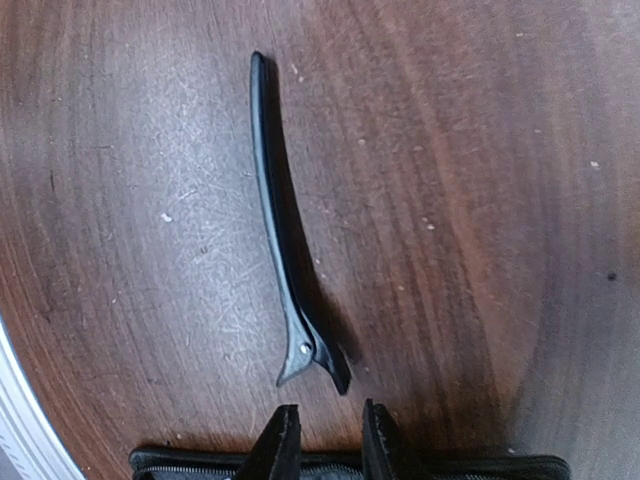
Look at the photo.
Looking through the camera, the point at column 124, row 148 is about 0.113 m away.
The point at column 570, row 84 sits 0.093 m from the camera.
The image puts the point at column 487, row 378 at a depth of 0.115 m.
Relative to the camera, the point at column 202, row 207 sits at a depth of 0.114 m.
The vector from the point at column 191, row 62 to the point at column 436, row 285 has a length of 0.118 m.
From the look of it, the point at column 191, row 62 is 0.105 m from the camera.
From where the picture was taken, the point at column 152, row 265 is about 0.120 m away.
